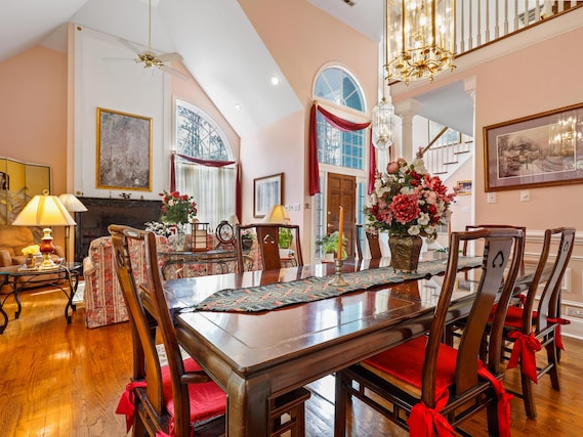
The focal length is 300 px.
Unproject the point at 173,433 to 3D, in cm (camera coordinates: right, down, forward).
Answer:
(-34, 62, 87)

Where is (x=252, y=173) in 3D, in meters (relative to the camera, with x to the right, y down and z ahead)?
(-0.87, -1.01, 6.80)

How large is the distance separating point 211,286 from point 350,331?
790 millimetres

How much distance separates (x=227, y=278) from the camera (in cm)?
163

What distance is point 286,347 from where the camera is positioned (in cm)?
76

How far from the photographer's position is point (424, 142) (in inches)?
353

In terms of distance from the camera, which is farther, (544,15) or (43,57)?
(43,57)

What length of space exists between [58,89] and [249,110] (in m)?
3.56

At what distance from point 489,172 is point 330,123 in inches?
118

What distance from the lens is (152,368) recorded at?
0.98 meters

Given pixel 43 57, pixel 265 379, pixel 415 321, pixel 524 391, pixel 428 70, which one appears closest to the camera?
pixel 265 379

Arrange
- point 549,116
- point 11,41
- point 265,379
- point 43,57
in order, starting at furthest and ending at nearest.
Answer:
point 43,57 > point 11,41 > point 549,116 > point 265,379

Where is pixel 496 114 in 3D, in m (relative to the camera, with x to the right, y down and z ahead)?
(2.28, -1.16, 3.39)

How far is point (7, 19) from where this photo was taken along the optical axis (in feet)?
13.2

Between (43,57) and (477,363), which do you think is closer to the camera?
(477,363)

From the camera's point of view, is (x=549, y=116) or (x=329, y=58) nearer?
(x=549, y=116)

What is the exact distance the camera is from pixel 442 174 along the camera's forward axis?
770cm

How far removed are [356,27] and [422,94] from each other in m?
2.96

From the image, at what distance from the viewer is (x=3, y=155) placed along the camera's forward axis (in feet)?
16.9

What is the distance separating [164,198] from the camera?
11.5ft

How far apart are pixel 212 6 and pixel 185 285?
5317 mm

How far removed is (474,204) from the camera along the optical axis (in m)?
3.58

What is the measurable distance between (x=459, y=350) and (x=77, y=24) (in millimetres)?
7410
